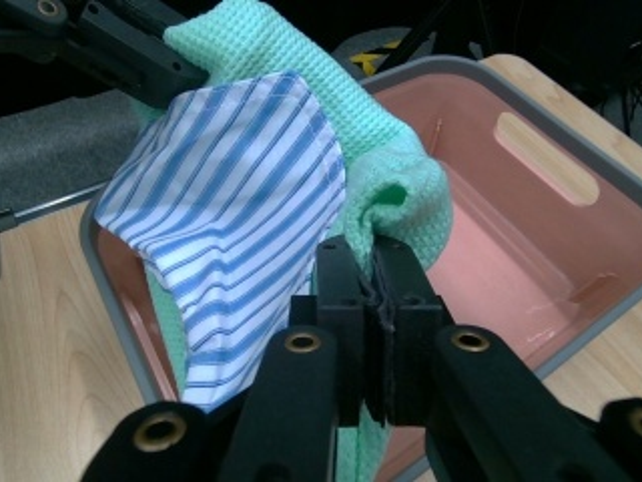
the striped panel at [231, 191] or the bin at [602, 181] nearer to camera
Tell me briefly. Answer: The striped panel.
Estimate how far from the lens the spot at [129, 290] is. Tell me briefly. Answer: Roughly 0.244 metres.
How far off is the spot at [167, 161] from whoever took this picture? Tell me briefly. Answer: Approximately 0.141 metres.
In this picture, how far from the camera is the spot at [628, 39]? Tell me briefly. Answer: Roughly 1.207 metres from the viewpoint.
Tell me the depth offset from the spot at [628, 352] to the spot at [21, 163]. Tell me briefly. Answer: About 0.982 metres further away.
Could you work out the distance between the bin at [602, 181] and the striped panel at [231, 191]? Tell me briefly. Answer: That's roughly 0.225 metres.
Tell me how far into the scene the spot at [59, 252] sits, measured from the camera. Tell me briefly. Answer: Around 0.309 metres.
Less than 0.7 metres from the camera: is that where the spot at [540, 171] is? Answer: yes
